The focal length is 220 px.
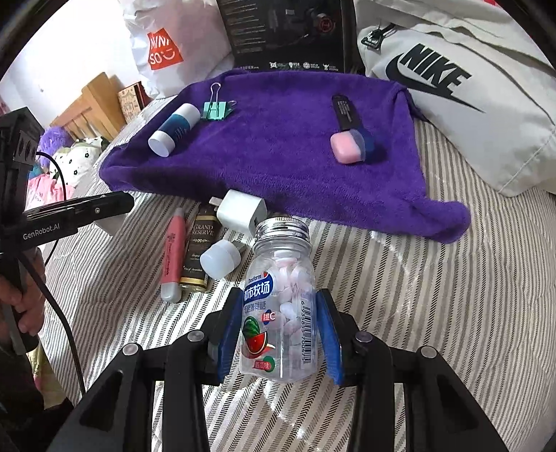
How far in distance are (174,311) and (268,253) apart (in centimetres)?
10.5

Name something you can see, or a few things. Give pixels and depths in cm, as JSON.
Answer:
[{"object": "purple towel", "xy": [275, 147], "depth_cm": 21.8}, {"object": "white charger", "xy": [240, 211], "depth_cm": 15.8}]

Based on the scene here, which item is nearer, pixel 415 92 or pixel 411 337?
pixel 411 337

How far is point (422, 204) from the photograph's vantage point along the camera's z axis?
0.385ft

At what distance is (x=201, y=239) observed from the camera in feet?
0.562

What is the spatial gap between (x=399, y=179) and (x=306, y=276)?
11.1 cm

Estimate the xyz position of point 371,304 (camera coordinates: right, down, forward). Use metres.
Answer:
(0.063, 0.052, 0.133)

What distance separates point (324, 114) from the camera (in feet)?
0.776

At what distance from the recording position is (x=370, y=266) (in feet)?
0.480

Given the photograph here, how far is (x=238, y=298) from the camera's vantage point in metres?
0.100

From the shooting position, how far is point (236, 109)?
0.276m

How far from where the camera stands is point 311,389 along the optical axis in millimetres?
111

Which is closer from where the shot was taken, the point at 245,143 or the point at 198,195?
the point at 198,195

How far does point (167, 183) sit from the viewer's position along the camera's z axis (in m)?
0.195

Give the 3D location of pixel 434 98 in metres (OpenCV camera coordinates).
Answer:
(0.174, -0.147, 0.172)

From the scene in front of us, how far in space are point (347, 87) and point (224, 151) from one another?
0.177 m

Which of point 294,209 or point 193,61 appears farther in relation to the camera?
point 193,61

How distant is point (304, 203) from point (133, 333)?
7.11 inches
